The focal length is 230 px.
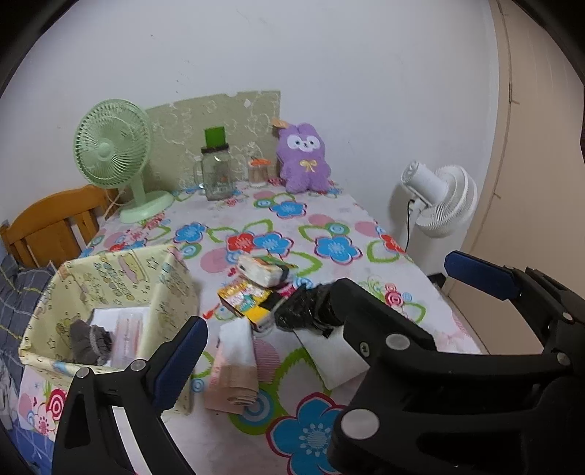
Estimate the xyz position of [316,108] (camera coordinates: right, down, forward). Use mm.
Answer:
(64, -448, 580)

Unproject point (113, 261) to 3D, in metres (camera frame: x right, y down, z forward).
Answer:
(-0.217, 0.007, 0.205)

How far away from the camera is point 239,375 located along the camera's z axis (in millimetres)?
178

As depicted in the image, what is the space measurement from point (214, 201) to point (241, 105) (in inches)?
11.85

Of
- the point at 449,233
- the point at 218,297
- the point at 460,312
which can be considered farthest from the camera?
the point at 460,312

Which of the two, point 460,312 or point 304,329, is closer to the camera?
point 304,329

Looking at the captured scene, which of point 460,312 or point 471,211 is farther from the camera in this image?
point 460,312

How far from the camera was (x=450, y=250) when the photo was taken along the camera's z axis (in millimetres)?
1127

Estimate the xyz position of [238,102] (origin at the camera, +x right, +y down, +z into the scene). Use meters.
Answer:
(-0.162, -0.440, 0.525)

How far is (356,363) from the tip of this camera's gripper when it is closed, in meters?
0.120

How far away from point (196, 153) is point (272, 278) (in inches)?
21.29

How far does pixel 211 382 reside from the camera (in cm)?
18.7

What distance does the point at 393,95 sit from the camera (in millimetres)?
576

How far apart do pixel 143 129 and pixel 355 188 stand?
69.9cm

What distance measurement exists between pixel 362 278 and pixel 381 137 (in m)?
0.605

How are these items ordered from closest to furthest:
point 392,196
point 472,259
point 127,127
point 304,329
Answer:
point 472,259, point 304,329, point 127,127, point 392,196

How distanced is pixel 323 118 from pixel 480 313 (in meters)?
1.310

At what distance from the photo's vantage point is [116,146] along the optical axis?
1.054 ft

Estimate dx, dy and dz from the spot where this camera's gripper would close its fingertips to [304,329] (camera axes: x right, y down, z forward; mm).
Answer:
(10, 47, 109)

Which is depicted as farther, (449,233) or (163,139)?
(449,233)

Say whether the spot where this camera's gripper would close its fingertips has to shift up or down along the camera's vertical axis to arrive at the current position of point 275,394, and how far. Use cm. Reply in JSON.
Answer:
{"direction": "down", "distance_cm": 10.1}

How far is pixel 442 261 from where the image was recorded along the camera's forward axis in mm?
1191

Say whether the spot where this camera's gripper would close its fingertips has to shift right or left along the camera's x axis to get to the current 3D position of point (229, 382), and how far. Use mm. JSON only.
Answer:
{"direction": "left", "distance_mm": 58}

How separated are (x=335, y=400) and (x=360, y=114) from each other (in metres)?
0.759

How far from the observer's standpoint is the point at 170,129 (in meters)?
0.516

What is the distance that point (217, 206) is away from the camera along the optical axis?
1.706 feet

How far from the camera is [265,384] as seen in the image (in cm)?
19.8
